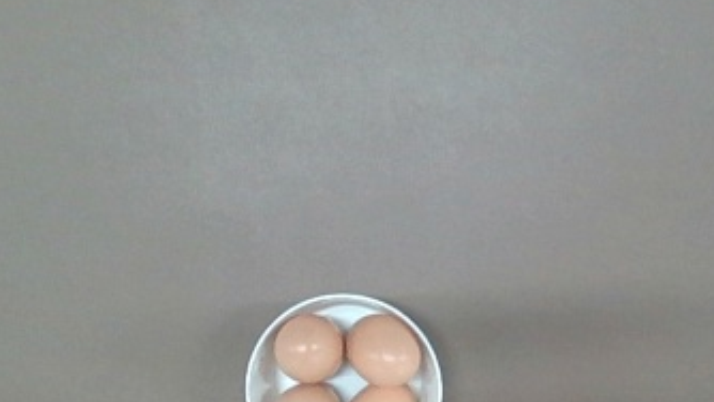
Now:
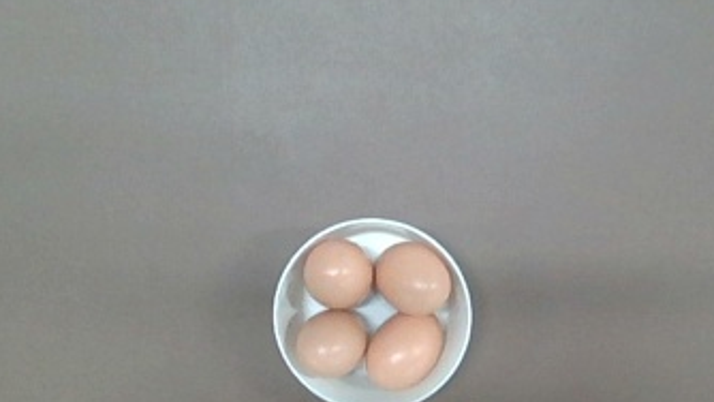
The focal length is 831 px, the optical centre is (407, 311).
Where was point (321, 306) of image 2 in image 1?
[293, 381]
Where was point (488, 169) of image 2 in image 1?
[455, 239]
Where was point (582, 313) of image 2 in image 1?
[555, 377]
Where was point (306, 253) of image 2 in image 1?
[276, 330]
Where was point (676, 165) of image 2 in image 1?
[640, 229]
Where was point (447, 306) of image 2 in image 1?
[419, 376]
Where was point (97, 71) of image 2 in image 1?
[68, 157]
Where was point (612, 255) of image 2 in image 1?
[581, 319]
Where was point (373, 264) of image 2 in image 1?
[342, 336]
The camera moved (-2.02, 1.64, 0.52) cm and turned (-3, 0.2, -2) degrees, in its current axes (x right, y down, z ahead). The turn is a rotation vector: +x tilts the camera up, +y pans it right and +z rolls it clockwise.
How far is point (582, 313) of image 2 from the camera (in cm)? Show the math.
Match in image 1: (555, 377)
Lens distortion: small
Corrected for the turn = (555, 377) rotated by (3, -0.2, 2) degrees = (550, 338)
Shift in x = 550 - 582 = -32 px
Pixels from centre = 550 - 407 = 143 px
Depth = (focal length * move right - pixels from centre * move ahead) / shift = (831 * (-2.02) - 143 * 0.52) / (-32) = (-1678.62 - 74.36) / (-32) = -1752.98 / (-32) = 54.8 cm
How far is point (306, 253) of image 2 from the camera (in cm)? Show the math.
Match in image 1: (276, 330)
Lens distortion: small
Corrected for the turn = (276, 330) rotated by (3, -0.2, 2) degrees = (273, 282)
Shift in x = 273 - 306 = -33 px
Pixels from centre = 273 - 407 = -134 px
Depth = (focal length * move right - pixels from centre * move ahead) / shift = (831 * (-2.02) - (-134) * 0.52) / (-33) = (-1678.62 - (-69.68)) / (-33) = -1608.94 / (-33) = 48.8 cm
